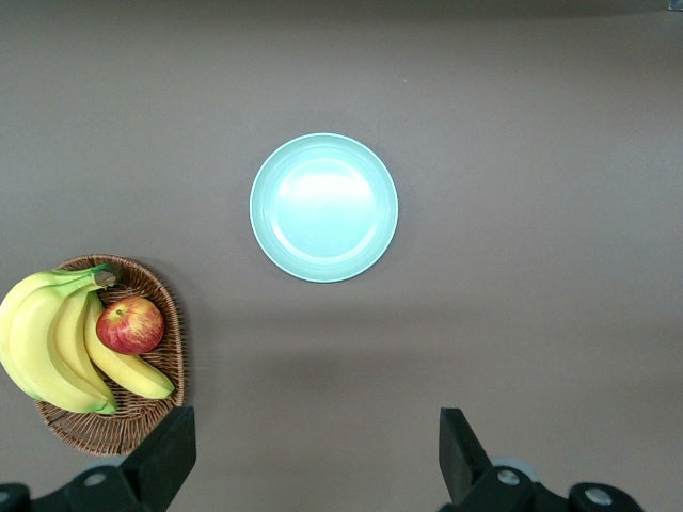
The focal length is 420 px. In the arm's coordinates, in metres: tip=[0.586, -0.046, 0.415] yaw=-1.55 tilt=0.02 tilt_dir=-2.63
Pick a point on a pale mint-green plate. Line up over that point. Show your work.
Pale mint-green plate: pixel (322, 208)
Going straight down, the gripper lands at: (334, 274)
Offset right in the picture ≈ -0.015 m
Offset up in the picture ≈ 0.090 m
Picture right, in the arm's axes = (cos(yaw), sin(yaw)) = (cos(-1.55), sin(-1.55)) = (0.021, -1.000)
Picture up, in the arm's axes = (-sin(yaw), cos(yaw)) = (1.000, 0.021)
Move = offset right × picture right + offset up × picture up = -0.015 × (0.021, -1.000) + 0.090 × (1.000, 0.021) = (0.090, 0.017) m
Target = tip + move = (0.586, -0.046) + (0.090, 0.017) = (0.676, -0.029) m
Length of the move = √(0.090² + 0.017²) = 0.092 m
Lined up before moving (within 0.02 m)? 0.092 ≥ 0.02, so no
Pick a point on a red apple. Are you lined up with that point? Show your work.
Red apple: pixel (129, 325)
Going straight down, the gripper lands at: (334, 274)
Offset right in the picture ≈ -0.258 m
Offset up in the picture ≈ -0.053 m
Picture right, in the arm's axes = (cos(yaw), sin(yaw)) = (cos(-1.55), sin(-1.55)) = (0.021, -1.000)
Picture up, in the arm's axes = (-sin(yaw), cos(yaw)) = (1.000, 0.021)
Move = offset right × picture right + offset up × picture up = -0.258 × (0.021, -1.000) + (-0.053) × (1.000, 0.021) = (-0.058, 0.257) m
Target = tip + move = (0.586, -0.046) + (-0.058, 0.257) = (0.528, 0.211) m
Length of the move = √((-0.058)² + 0.257²) = 0.263 m
Lined up (within 0.02 m)? 0.263 ≥ 0.02, so no
